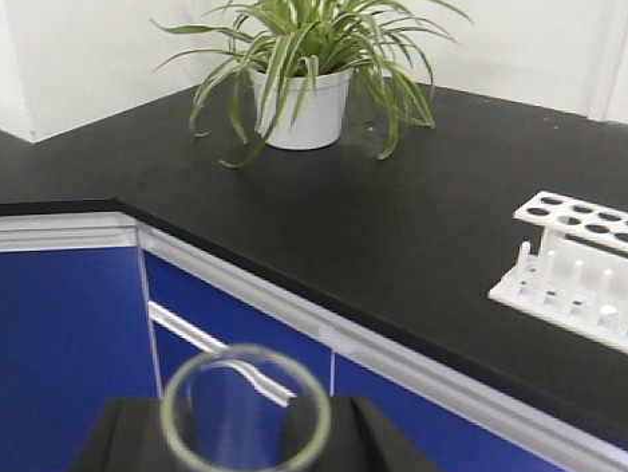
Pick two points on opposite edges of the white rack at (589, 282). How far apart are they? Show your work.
Real size ≈ 13.5 cm
Opposite edges: (574, 331), (612, 209)
Size in pixels = sqrt((612 - 574)^2 + (331 - 209)^2) = 128 px
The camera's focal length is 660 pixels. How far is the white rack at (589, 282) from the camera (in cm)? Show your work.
Distance = focal length * real size / size in pixels = 660 * 13.5 / 128 = 69.6 cm
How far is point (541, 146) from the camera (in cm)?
108.3
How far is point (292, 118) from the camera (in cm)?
104.4
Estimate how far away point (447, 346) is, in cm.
68.2
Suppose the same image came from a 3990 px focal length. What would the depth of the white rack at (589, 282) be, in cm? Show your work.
Distance = focal length * real size / size in pixels = 3990 * 13.5 / 128 = 420.8 cm
